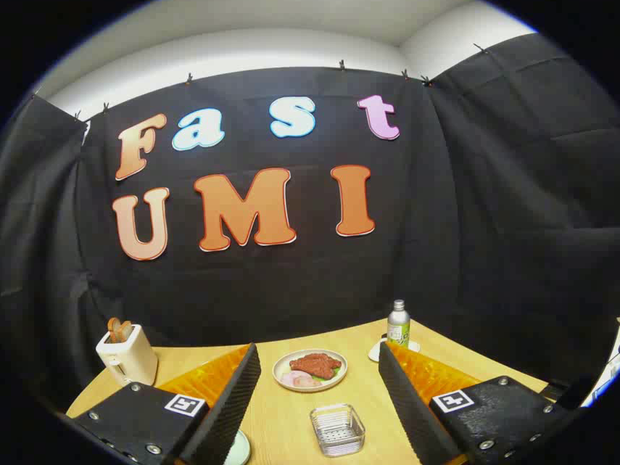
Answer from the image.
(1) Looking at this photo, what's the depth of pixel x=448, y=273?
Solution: 86.5 centimetres
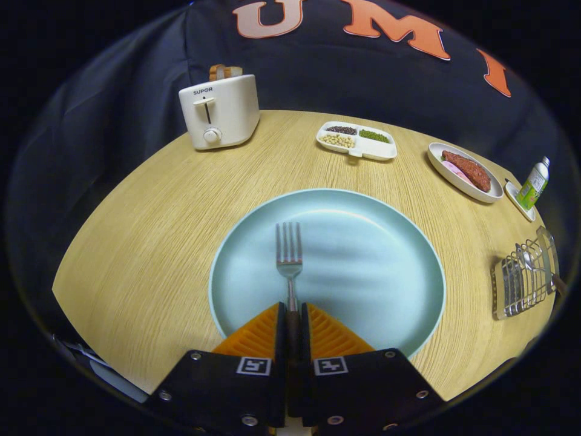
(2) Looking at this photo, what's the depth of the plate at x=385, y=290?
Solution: 14.5 centimetres
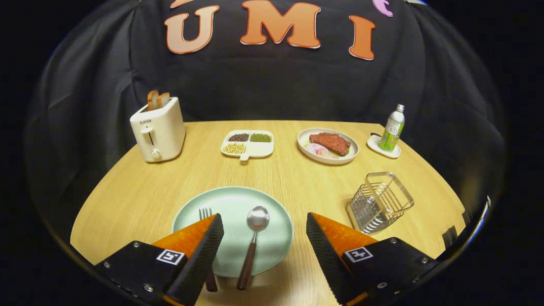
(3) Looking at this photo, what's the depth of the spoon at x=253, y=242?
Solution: 22.3 centimetres
